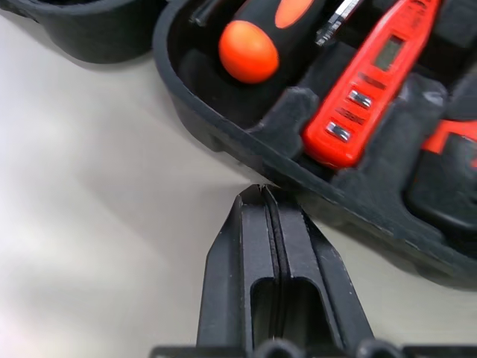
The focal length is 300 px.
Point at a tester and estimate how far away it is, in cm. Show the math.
Location: (364, 81)
Endpoints: (349, 64), (396, 91)
Size in the image = sqrt((396 - 349)**2 + (91 - 64)**2) = 54 px
True size ~ 1.7 cm
Distance from the camera = focal length * true size / size in the image = 300 * 1.7 / 54 = 9.4 cm
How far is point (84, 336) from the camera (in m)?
0.084
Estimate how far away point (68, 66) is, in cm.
10.9
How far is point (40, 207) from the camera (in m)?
0.095
